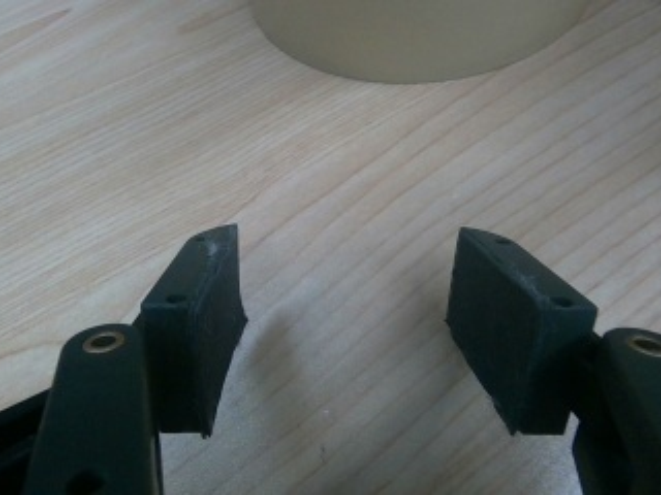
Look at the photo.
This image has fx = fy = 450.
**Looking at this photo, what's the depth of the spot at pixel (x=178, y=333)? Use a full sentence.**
The photo places the spot at pixel (x=178, y=333) at a depth of 6.9 centimeters.

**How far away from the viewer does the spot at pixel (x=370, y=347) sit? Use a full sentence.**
From the lens, the spot at pixel (x=370, y=347) is about 11.2 centimeters away.

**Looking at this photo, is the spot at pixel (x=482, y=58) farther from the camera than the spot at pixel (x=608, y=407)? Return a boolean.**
True

